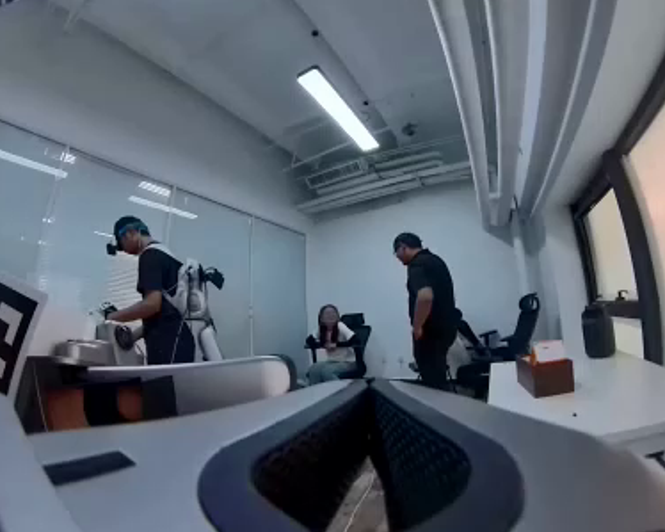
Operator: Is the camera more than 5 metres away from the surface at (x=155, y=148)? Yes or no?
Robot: No
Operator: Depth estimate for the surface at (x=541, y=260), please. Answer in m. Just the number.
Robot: 2.3
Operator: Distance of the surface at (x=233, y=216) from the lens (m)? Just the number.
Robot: 3.3
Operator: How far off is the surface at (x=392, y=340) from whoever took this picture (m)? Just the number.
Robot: 3.6
